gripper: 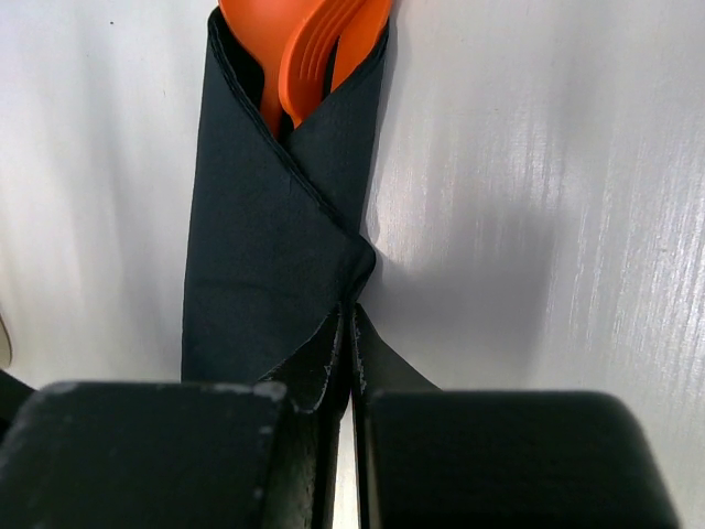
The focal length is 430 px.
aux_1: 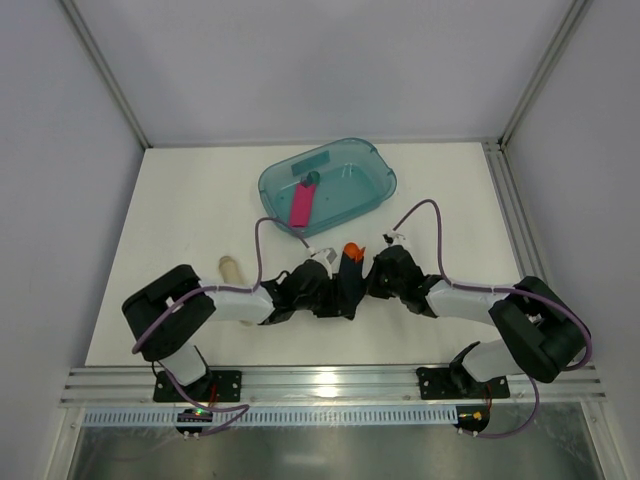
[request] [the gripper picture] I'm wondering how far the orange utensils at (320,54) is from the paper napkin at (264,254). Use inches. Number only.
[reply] 2.7
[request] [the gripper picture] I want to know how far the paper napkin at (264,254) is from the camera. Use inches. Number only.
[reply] 6.2
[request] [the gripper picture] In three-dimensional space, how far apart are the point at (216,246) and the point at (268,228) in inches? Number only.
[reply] 1.1
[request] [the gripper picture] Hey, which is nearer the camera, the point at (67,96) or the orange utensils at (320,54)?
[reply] orange utensils at (320,54)
